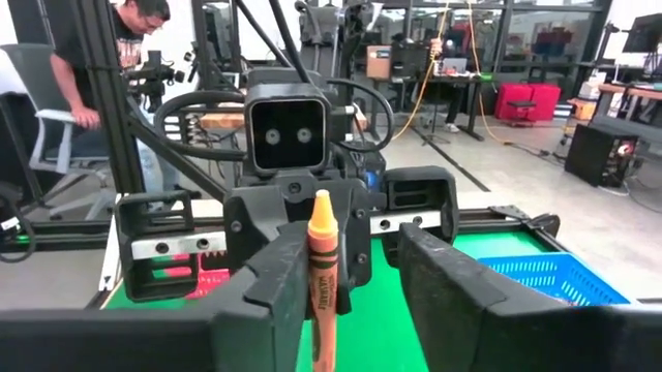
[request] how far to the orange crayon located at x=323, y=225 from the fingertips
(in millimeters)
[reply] 21 millimeters
